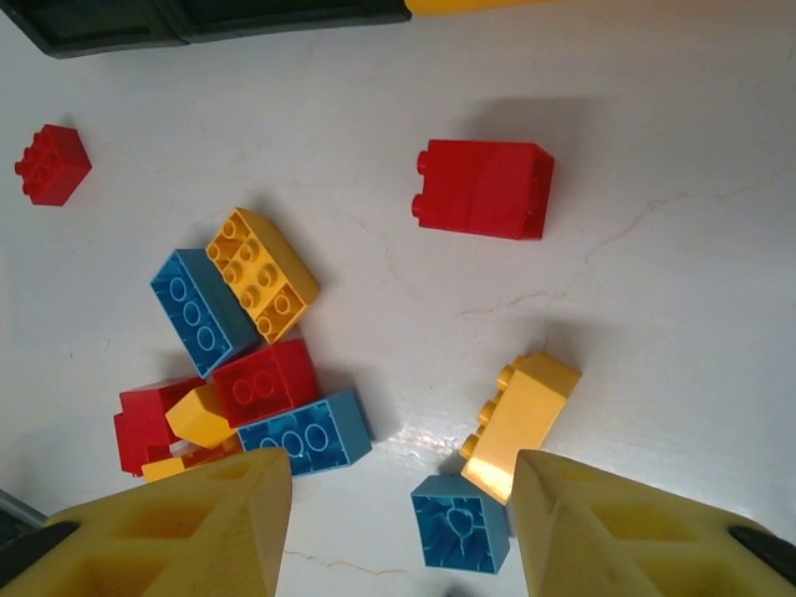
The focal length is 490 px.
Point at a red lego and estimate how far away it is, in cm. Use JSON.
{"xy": [485, 187], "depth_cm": 16.5}
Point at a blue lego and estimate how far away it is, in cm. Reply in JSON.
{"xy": [214, 328], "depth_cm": 25.3}
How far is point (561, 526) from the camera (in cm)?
6.9
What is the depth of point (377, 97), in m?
0.22
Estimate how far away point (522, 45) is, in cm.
18.4
